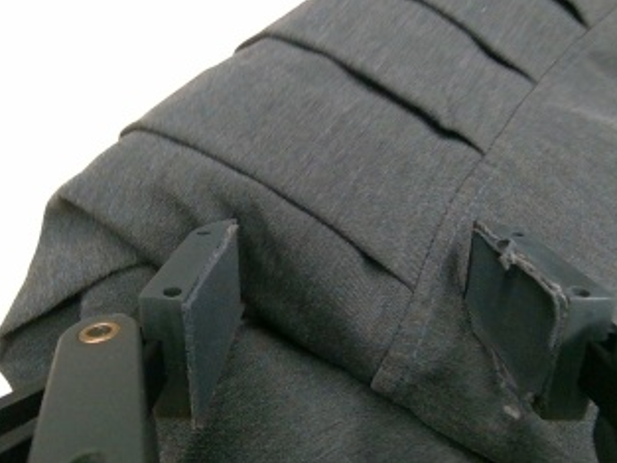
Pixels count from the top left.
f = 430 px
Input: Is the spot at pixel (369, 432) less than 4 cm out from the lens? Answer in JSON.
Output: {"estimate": false}
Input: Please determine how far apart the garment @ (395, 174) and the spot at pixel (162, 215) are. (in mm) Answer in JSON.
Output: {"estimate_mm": 64}
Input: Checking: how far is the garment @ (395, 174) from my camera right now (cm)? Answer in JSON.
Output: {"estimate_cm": 12.1}
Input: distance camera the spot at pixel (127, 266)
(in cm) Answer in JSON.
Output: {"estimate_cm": 10.5}
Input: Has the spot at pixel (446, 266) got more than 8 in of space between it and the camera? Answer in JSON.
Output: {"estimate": false}
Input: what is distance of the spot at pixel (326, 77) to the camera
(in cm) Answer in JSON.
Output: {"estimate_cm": 13.7}
